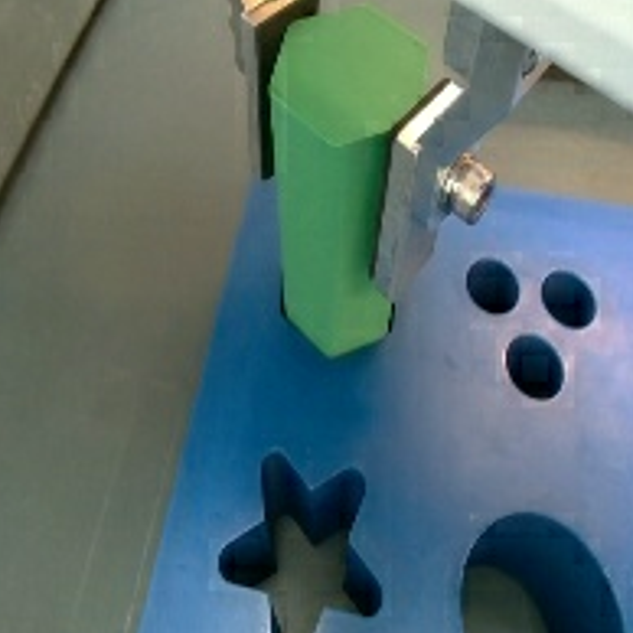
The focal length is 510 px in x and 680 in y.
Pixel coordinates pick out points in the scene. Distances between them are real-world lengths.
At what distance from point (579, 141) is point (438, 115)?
0.693ft

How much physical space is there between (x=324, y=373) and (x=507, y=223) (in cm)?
8.4

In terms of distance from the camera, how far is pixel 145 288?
241mm

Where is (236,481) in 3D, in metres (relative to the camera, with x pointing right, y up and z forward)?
(-0.024, -0.037, 0.153)

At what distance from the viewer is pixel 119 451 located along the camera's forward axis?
20.8 centimetres

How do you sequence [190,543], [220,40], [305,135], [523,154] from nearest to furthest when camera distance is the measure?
[305,135] → [190,543] → [523,154] → [220,40]

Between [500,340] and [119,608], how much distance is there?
0.500 feet

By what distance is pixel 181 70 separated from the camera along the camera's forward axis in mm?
308

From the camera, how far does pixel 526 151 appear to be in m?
0.278

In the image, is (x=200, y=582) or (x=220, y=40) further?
(x=220, y=40)

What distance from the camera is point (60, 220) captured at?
0.847 ft

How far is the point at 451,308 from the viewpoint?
7.01 inches

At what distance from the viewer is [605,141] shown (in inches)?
11.08

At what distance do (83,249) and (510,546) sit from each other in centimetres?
21.4

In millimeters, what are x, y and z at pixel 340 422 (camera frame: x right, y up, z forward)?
(8, -25, 161)

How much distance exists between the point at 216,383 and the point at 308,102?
77mm

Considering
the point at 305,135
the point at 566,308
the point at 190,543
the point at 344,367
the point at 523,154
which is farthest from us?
the point at 523,154

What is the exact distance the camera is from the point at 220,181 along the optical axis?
0.269 metres

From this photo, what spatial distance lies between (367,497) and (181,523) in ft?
0.179

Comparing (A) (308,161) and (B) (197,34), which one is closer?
(A) (308,161)

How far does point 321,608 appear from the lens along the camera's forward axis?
0.180m

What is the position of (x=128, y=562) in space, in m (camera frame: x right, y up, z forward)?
(-0.070, -0.069, 0.190)

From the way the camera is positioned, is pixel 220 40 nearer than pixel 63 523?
No
